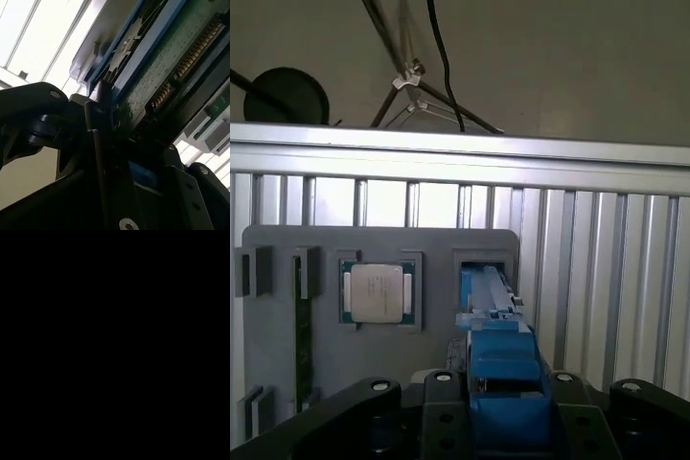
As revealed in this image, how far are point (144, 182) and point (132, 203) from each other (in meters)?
0.031

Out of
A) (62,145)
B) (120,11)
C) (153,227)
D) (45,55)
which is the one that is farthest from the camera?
(45,55)

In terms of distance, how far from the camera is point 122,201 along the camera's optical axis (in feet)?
0.244

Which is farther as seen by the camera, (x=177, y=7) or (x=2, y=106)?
(x=177, y=7)

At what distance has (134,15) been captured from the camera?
188 mm

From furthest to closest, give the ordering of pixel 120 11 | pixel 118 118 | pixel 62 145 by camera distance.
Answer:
pixel 120 11
pixel 118 118
pixel 62 145

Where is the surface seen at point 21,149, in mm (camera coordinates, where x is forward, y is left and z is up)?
(98, 36, -13)

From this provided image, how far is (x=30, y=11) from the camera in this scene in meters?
0.253

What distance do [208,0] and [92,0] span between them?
16.8cm

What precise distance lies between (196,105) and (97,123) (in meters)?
0.042

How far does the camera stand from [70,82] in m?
0.292

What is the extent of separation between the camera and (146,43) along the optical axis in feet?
0.452

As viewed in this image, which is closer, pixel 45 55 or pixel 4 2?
pixel 4 2

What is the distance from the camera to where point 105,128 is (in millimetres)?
110

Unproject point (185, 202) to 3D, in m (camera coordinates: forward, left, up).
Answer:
(0.085, -0.023, -0.029)

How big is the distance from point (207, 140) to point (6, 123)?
0.890 feet

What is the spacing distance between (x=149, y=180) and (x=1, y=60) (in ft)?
0.781

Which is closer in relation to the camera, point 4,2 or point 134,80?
point 134,80

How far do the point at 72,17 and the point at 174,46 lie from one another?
170 mm

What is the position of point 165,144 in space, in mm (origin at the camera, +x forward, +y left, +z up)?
(119, -23, -13)

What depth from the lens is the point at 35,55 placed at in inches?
10.87

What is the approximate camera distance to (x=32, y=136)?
0.102 metres

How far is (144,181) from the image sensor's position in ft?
0.348
